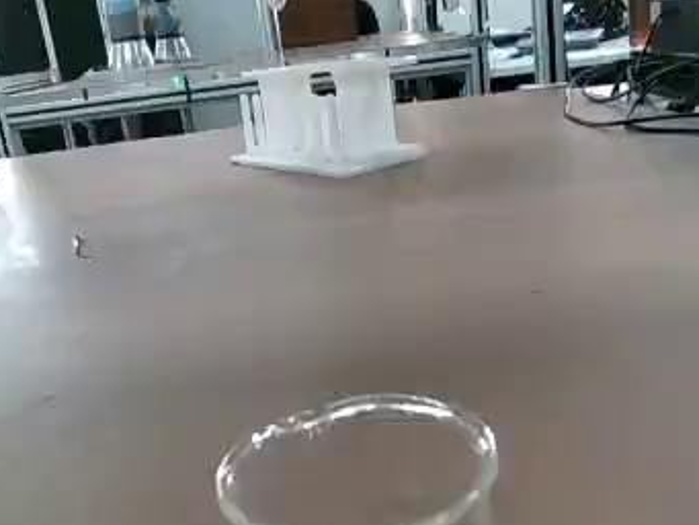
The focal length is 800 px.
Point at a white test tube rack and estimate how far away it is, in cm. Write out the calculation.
Location: (339, 134)
Edges: (317, 64), (331, 174)
Size in the image = √((331 − 317)² + (174 − 64)²) = 111 px
True size ≈ 10.4 cm
Distance from the camera = focal length × true size / size in the image = 800 × 10.4 / 111 = 75.0 cm
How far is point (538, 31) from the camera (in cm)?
122.2
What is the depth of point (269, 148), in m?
0.806
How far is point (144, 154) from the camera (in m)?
1.103
